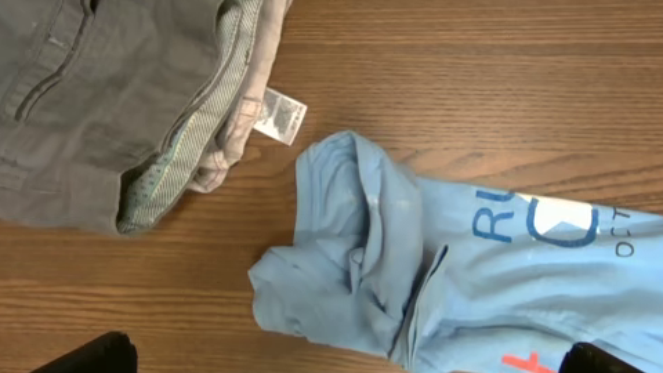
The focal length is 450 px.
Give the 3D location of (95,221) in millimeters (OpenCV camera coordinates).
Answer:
(-143, 22, 277)

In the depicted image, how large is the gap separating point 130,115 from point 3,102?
9.0 cm

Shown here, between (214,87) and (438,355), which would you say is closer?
(438,355)

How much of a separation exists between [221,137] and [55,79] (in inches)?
4.76

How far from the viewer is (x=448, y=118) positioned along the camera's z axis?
0.37 m

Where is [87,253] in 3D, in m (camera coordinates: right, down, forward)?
(-0.211, 0.058, 0.394)

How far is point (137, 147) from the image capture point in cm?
29.7

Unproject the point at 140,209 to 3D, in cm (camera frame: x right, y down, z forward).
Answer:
(-12.8, 1.5, 30.6)

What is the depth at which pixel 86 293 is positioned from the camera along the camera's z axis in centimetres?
39.2

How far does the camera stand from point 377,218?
1.080 feet

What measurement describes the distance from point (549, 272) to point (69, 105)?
0.38m

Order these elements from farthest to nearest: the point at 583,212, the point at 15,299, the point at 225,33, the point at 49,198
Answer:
the point at 15,299
the point at 583,212
the point at 225,33
the point at 49,198

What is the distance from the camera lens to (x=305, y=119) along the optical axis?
0.38 metres

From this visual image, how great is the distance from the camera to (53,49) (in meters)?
0.34

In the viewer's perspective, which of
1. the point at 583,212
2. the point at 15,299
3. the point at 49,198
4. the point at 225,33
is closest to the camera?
the point at 49,198

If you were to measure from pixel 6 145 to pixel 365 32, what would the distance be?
0.28 metres

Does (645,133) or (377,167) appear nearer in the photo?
(377,167)

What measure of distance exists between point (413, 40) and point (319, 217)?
16.9 cm

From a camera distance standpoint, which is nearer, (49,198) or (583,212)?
(49,198)

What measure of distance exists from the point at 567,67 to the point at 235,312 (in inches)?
13.66

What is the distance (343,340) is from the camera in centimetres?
35.7

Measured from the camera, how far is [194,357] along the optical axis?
38.2 centimetres

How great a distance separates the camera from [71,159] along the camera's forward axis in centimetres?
29.4
